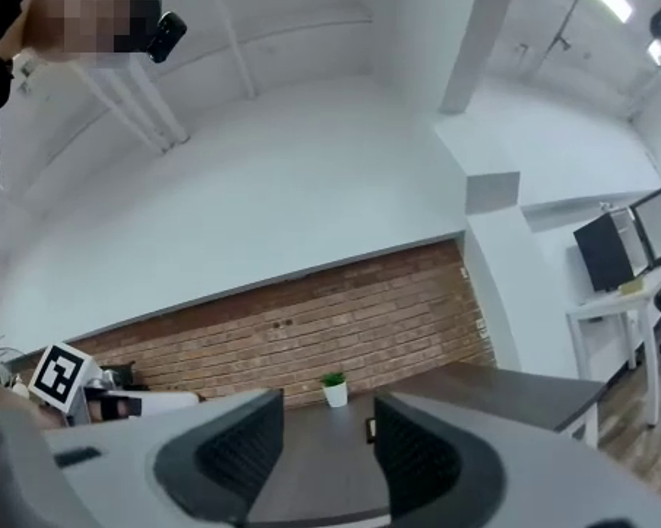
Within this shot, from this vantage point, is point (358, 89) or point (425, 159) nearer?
point (425, 159)

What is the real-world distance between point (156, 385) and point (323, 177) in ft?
5.48

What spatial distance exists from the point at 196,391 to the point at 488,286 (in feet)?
5.72

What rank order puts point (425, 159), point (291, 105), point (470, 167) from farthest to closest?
point (291, 105) > point (425, 159) > point (470, 167)

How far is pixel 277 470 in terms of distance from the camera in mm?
415

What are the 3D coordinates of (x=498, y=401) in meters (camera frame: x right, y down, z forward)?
(0.463, 0.368, 0.445)

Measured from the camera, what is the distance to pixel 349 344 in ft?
3.58

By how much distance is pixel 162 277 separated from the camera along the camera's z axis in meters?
1.13

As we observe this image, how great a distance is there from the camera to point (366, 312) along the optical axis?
1.14 m

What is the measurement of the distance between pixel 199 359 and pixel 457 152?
1862 mm

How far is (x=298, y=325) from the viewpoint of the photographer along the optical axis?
3.747 ft

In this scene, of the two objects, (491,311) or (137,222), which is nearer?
(491,311)

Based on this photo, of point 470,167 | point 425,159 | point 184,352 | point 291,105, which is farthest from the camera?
point 291,105

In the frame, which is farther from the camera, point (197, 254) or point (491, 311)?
point (197, 254)

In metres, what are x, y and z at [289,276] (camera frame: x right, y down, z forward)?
(-0.214, 0.064, 1.139)

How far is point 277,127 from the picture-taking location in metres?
1.46

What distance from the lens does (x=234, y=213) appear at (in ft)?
4.05

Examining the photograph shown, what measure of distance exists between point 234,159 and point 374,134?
956 millimetres

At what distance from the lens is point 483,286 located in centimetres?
104.9

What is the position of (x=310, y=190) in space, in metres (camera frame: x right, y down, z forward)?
(-0.118, -0.428, 1.255)

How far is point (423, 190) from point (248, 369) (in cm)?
142.7

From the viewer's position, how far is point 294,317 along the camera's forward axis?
1160 mm

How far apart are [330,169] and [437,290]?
3.101ft
